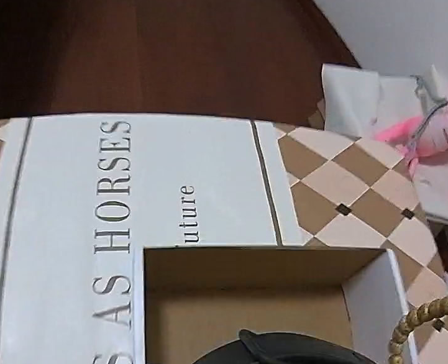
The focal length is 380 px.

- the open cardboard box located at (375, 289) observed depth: 26cm.
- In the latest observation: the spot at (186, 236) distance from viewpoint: 31cm.
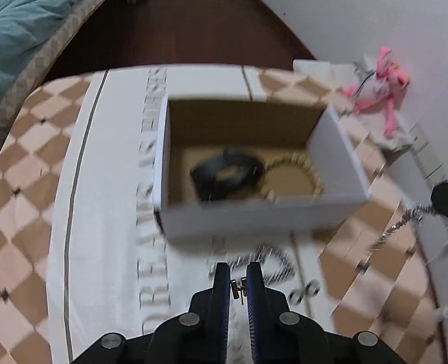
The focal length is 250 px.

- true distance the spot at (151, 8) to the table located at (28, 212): 203cm.
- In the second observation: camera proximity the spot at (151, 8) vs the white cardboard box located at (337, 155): The white cardboard box located at (337, 155).
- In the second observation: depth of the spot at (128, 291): 20cm.
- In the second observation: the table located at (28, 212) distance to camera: 22cm.
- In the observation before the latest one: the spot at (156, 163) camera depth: 34cm.
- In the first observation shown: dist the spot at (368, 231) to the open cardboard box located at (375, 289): 10cm.
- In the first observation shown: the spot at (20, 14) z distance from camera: 125cm.
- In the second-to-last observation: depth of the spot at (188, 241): 30cm.
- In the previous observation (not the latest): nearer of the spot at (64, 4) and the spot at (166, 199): The spot at (166, 199).
